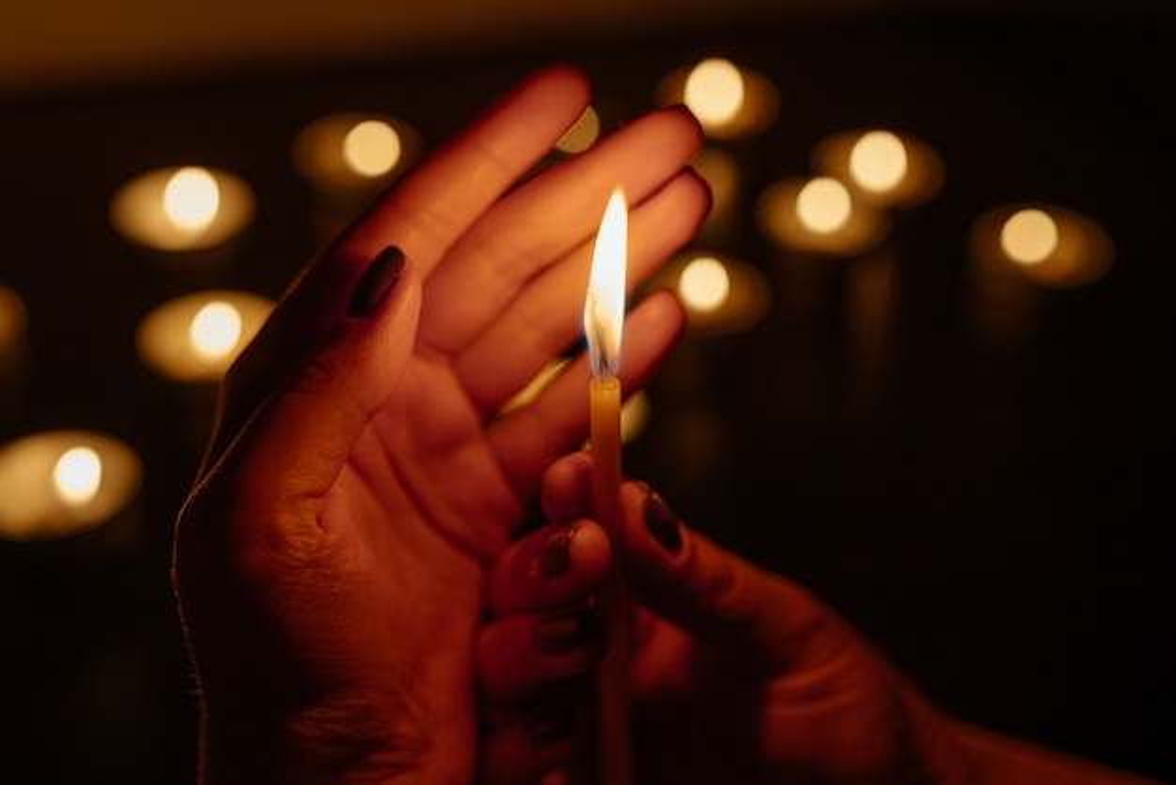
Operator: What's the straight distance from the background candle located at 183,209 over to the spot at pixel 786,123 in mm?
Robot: 184 millimetres
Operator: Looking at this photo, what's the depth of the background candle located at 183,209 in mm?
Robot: 560 millimetres
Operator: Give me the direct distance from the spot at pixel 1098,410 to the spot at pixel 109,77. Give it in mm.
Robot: 348 millimetres
